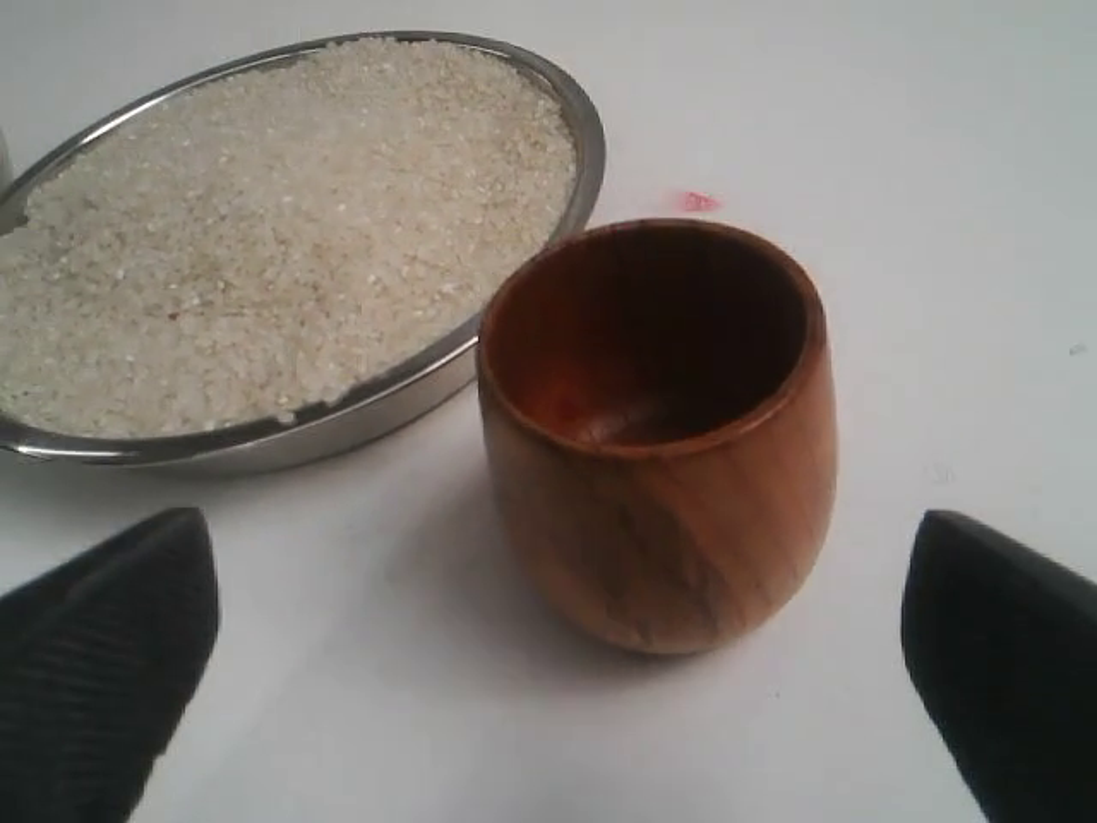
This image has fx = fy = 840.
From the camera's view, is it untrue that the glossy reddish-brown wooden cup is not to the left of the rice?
no
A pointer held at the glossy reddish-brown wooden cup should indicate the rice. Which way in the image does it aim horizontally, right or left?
left
